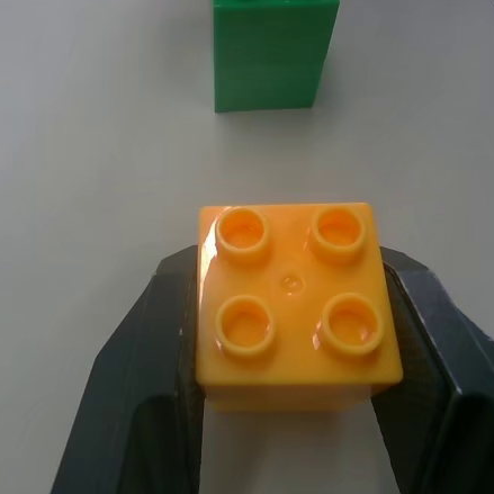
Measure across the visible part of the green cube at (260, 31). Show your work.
Actual span ≈ 2.9 cm
Opposite edges: (213, 33), (331, 29)
Span in pixels = √((331 − 213)² + (33 − 29)²) = 118 px
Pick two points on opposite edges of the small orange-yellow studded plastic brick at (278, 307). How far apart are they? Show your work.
Actual span ≈ 3.2 cm
Opposite edges: (198, 309), (388, 305)
Span in pixels = √((388 − 198)² + (309 − 305)²) = 190 px
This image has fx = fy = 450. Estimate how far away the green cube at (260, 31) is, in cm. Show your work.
Distance = focal length × actual span / span in pixels = 450 × 2.9 / 118 = 11.1 cm
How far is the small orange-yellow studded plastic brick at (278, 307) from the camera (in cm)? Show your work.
Distance = focal length × actual span / span in pixels = 450 × 3.2 / 190 = 7.6 cm
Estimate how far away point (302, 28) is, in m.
0.109
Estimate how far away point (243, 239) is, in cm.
8.2
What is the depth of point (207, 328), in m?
0.073
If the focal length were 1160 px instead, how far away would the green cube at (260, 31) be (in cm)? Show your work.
Distance = focal length × actual span / span in pixels = 1160 × 2.9 / 118 = 28.5 cm
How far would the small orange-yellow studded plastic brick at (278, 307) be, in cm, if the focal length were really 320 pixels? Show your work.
Distance = focal length × actual span / span in pixels = 320 × 3.2 / 190 = 5.4 cm
